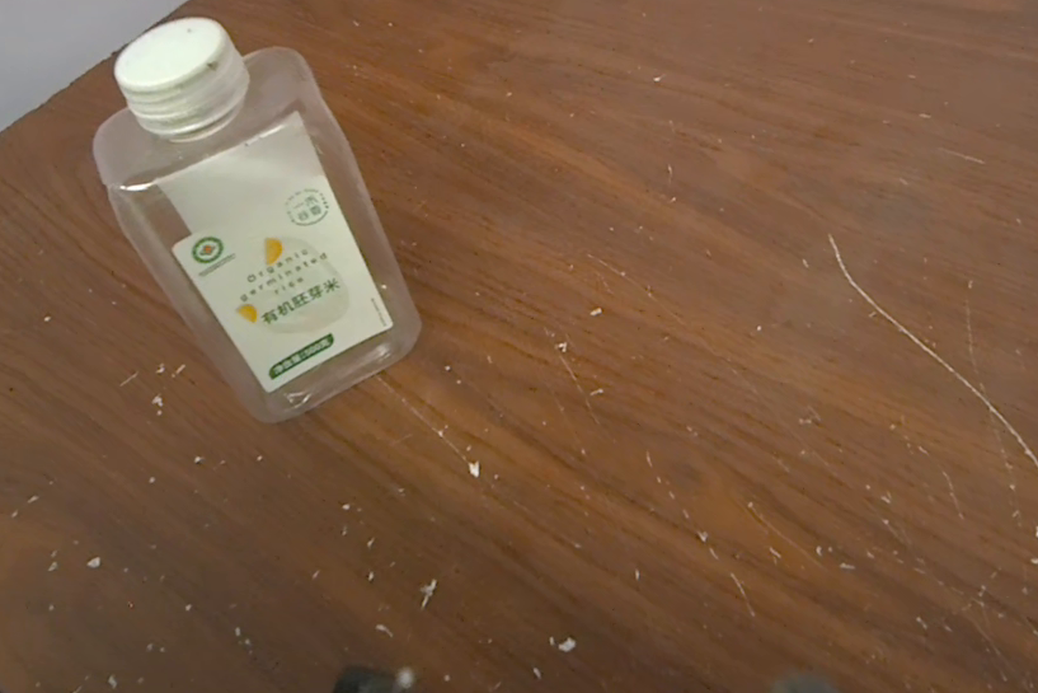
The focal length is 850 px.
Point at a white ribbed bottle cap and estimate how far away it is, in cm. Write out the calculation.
Position in the image: (178, 68)
Opposite edges: (129, 104), (236, 50)
Span in pixels = √((236 − 129)² + (104 − 50)²) = 120 px
Physical span ≈ 4.1 cm
Distance = focal length × physical span / span in pixels = 850 × 4.1 / 120 = 29.0 cm
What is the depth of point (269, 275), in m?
0.34
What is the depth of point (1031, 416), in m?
0.34
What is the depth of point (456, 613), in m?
0.32
